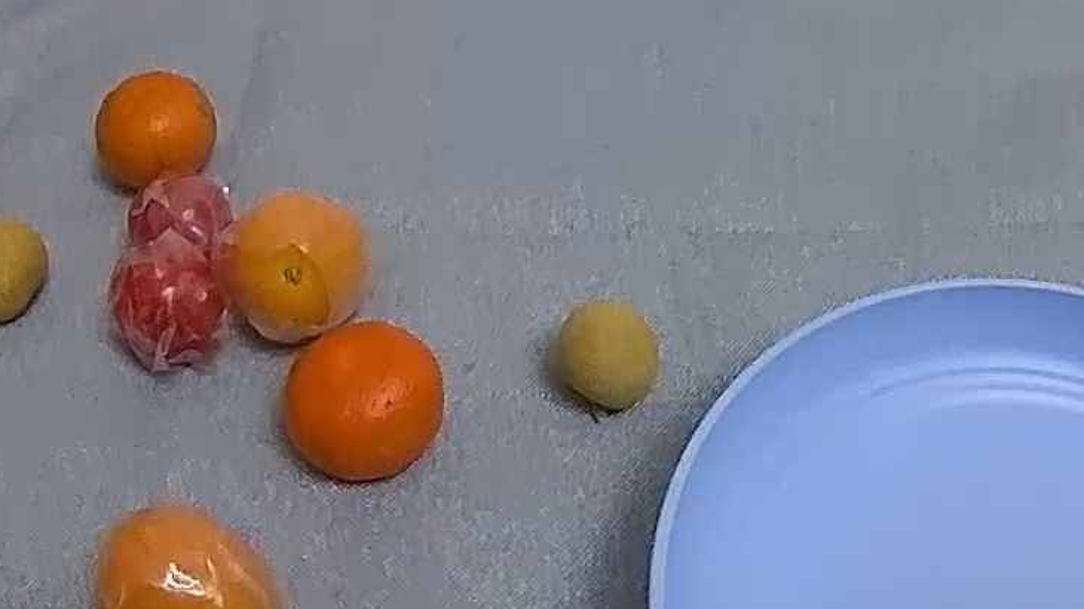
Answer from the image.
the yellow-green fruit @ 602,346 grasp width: 28 millimeters
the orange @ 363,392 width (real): 39 millimeters
